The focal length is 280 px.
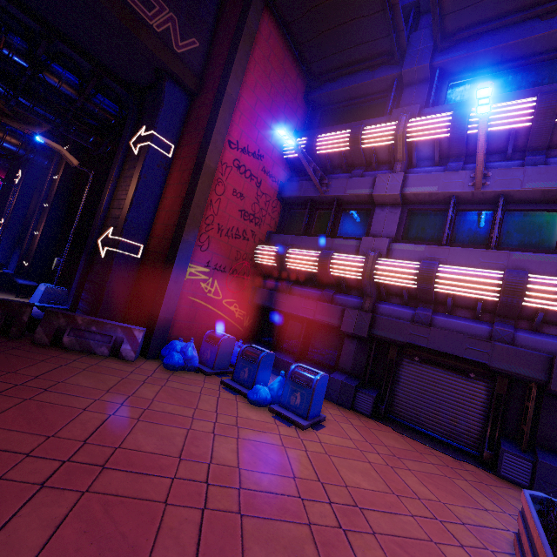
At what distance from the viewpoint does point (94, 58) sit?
32.5ft

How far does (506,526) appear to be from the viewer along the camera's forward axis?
453cm

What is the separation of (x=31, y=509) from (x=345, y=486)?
4026 millimetres

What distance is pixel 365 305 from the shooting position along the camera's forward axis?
8977mm

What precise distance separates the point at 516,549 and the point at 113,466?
5496 millimetres

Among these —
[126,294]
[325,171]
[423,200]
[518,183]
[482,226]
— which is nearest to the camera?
[518,183]

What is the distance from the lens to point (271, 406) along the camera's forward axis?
670 centimetres

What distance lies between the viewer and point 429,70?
31.5 ft

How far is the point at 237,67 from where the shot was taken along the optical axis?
30.1 feet

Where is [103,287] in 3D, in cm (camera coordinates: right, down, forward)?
(-573, 30, 909)

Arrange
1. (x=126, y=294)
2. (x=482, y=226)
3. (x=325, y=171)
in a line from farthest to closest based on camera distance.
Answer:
1. (x=325, y=171)
2. (x=126, y=294)
3. (x=482, y=226)

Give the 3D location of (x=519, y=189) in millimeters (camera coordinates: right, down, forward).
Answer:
(6345, -2352, 7344)

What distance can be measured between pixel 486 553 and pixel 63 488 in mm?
5397

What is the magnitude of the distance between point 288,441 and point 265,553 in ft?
8.46

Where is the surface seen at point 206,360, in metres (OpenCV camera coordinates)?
(-2.23, 2.55, 8.65)

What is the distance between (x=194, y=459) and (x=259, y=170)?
32.0ft

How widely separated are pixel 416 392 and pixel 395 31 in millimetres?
11789

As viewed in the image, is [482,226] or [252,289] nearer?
[482,226]

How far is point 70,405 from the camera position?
15.5 ft

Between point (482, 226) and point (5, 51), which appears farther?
point (5, 51)

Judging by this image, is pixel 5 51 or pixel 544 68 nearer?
pixel 544 68

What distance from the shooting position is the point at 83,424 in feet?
14.1

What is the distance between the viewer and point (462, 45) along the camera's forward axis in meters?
9.03
